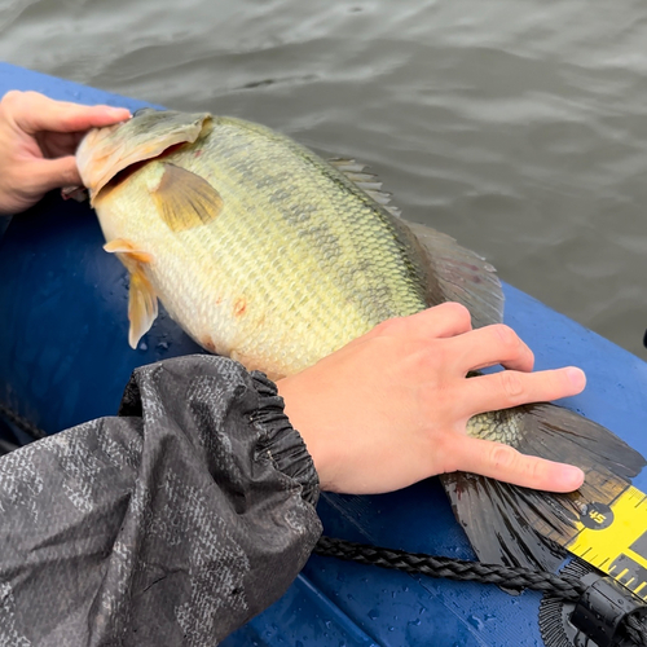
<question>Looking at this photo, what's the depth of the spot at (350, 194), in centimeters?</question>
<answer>72.5 cm</answer>
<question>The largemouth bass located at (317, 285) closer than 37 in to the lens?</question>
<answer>Yes</answer>
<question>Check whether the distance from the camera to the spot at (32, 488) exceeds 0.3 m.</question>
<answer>Yes</answer>
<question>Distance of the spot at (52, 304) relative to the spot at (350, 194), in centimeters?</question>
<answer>23.0 cm</answer>
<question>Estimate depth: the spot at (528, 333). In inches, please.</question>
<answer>28.0 in</answer>
